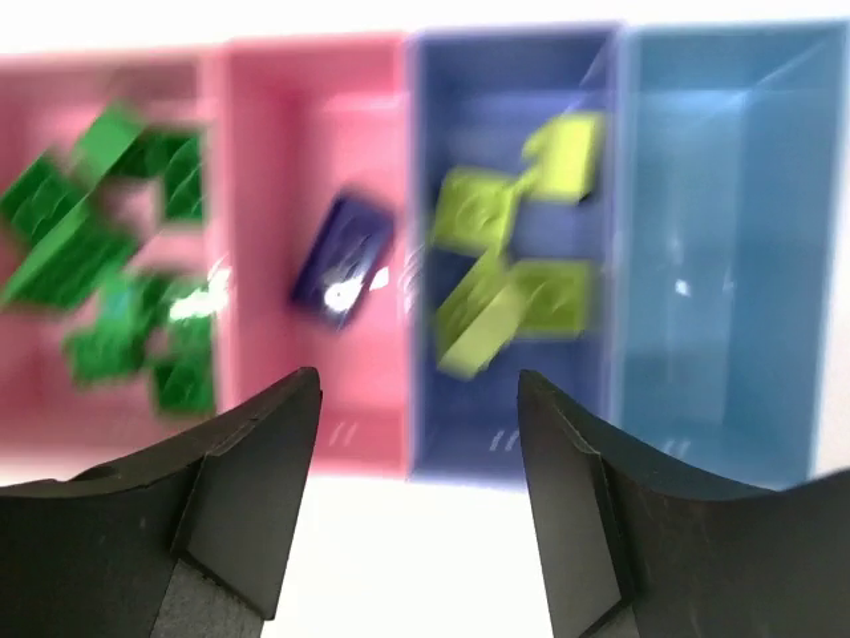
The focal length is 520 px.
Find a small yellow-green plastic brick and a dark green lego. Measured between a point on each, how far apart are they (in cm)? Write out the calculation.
Small yellow-green plastic brick: pixel (480, 318), depth ~ 22.1 cm
Dark green lego: pixel (84, 249), depth ~ 25.5 cm
Difference in the image plane ~ 19.6 cm
Depth difference = 25.5 - 22.1 = 3.4 cm
Total distance = sqrt(difference in the image plane**2 + depth difference**2) = sqrt(19.6**2 + 3.4**2) = 19.9 cm
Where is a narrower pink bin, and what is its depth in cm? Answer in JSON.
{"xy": [302, 118], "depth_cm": 25.5}
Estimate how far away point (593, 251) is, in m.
0.211
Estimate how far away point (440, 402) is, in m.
0.251
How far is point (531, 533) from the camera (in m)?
0.273
